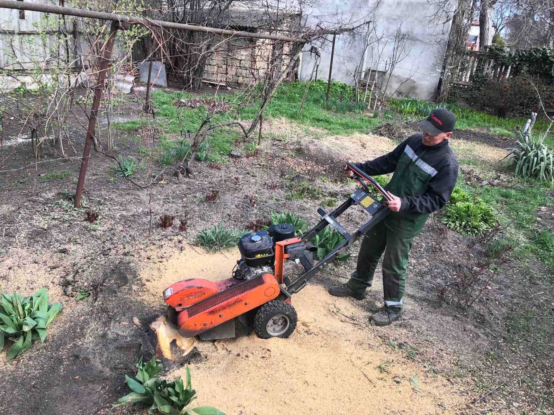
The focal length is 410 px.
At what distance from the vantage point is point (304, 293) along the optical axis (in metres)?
4.09

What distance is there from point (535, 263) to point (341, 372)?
3390 mm

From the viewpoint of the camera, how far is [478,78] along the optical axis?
1362cm

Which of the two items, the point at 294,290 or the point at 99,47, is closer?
the point at 294,290

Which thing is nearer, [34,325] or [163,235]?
[34,325]

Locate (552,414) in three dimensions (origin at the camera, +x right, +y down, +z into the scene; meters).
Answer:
(2.04, 1.53, 3.03)

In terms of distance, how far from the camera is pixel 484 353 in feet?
11.7

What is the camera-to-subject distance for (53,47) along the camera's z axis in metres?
6.43

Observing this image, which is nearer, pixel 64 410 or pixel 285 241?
pixel 64 410

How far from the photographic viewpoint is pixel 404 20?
14.4 m

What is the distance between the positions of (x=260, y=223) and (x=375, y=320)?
1958mm

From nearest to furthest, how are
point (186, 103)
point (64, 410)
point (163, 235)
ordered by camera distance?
point (64, 410), point (163, 235), point (186, 103)

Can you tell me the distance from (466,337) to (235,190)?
12.3 ft

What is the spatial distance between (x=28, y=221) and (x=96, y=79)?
183 centimetres

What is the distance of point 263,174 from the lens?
7039mm

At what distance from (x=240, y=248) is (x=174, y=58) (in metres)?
12.9

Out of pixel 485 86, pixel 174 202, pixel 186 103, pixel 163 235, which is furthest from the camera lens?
pixel 485 86

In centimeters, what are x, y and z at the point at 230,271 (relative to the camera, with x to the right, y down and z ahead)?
(-48, 67, 427)

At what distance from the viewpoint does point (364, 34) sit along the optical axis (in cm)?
1502

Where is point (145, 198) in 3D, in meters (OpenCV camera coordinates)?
(-1.77, -0.12, 5.54)

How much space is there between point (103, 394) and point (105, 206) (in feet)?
9.42

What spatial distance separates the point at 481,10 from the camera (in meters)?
14.7

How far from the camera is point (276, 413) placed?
281 centimetres
